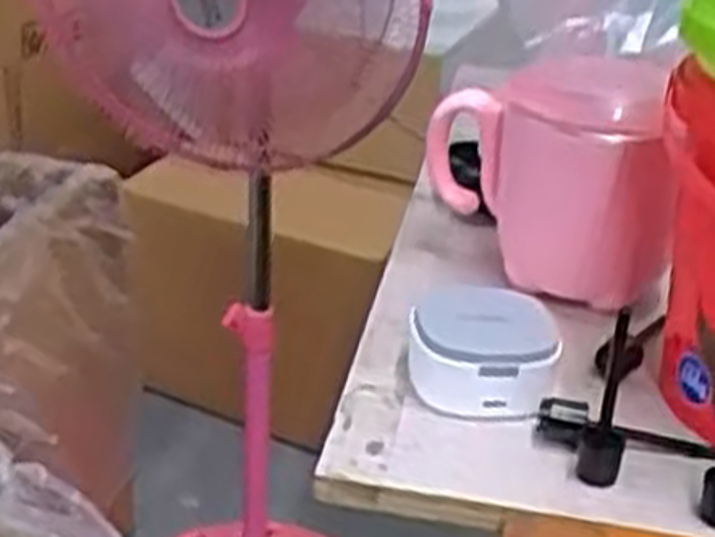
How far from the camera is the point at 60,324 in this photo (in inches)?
49.69

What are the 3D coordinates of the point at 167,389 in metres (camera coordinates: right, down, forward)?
(-0.266, 0.169, 1.794)

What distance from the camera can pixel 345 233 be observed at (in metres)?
1.803

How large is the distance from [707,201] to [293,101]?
2.148 ft

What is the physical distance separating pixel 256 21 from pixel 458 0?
47.1cm

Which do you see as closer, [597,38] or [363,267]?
[597,38]

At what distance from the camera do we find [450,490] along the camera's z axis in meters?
0.422

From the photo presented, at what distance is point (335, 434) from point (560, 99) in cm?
16.1

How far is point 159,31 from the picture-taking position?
109.1 centimetres

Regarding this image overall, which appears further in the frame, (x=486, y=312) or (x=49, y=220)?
(x=49, y=220)

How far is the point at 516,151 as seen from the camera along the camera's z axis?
0.557 m

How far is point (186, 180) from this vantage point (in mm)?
1608

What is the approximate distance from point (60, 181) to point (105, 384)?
0.225 metres

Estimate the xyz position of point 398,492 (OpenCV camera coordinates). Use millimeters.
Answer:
(14, 74, 430)

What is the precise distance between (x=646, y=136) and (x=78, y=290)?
2.937 ft

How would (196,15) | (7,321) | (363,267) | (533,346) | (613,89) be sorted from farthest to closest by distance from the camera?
(363,267)
(7,321)
(196,15)
(613,89)
(533,346)

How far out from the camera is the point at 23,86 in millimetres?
1666

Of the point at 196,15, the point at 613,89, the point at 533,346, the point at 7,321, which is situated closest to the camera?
the point at 533,346

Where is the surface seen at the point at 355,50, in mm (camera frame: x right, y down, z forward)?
(-3, -209, 1232)

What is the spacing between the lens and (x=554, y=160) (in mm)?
533

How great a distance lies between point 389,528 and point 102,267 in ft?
1.632

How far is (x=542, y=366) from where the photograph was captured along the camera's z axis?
1.510 ft

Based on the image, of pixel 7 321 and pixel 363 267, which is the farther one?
pixel 363 267
